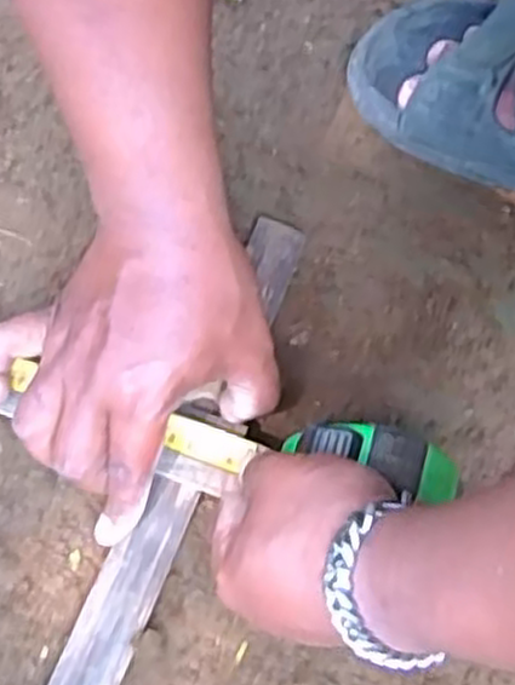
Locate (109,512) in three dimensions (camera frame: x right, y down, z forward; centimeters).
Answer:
(-6.9, 8.0, 42.3)

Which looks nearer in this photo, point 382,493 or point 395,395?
point 382,493

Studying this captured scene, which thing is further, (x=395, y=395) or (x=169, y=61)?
(x=395, y=395)

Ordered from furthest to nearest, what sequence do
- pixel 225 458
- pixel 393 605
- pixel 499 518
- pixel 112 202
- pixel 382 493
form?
pixel 225 458 > pixel 112 202 > pixel 382 493 > pixel 393 605 > pixel 499 518

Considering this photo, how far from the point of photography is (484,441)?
472mm

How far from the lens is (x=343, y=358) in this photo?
48.6cm

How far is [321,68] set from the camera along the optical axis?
57.8cm

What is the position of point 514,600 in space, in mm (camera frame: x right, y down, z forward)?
(70, 71, 250)

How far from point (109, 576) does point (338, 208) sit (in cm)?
24.4

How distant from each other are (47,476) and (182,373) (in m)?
0.105

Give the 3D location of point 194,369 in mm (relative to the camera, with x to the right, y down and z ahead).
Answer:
(-27, 12, 395)

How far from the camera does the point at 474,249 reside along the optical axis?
0.519 m

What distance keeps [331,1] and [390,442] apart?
33.8cm

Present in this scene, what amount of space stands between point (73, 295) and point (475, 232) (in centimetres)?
23.9

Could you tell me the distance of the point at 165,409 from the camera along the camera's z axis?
394 millimetres

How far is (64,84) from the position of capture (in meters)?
0.366

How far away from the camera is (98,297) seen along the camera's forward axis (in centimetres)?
39.6

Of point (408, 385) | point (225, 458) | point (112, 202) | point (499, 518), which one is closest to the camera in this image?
point (499, 518)

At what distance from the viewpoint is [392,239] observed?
1.697 feet

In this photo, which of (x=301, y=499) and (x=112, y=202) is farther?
(x=112, y=202)

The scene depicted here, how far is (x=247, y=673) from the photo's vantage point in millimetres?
414

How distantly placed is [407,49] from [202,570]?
1.102ft

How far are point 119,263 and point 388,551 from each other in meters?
0.172
